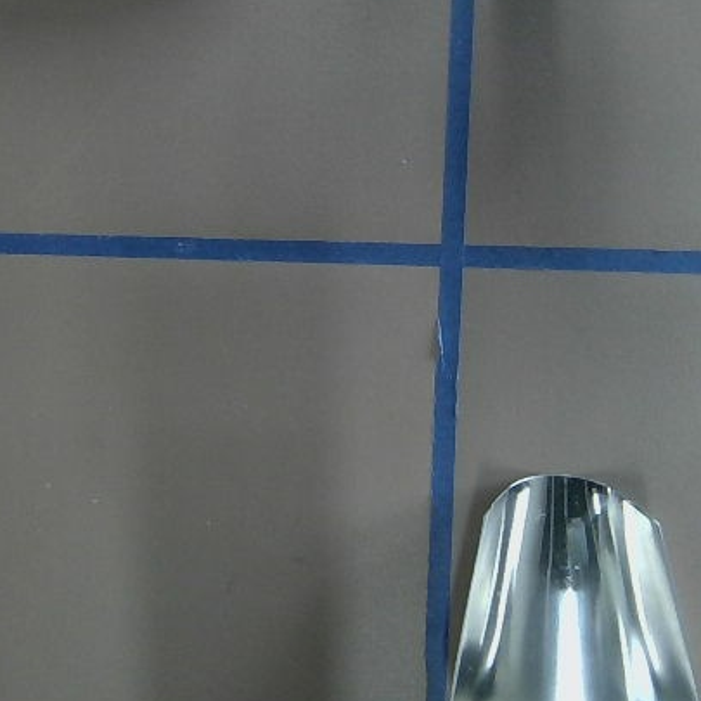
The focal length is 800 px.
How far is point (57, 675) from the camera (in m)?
0.369
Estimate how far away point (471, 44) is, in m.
0.354
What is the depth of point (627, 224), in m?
0.345
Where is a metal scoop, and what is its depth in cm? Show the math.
Pixel: (572, 648)
Edge pixels: (468, 607), (675, 607)
Span in the image = 675 − 468 = 207 px
Real span ≈ 8.4 cm
Distance from the camera = focal length × real span ÷ span in the image = 800 × 8.4 ÷ 207 = 32.5 cm
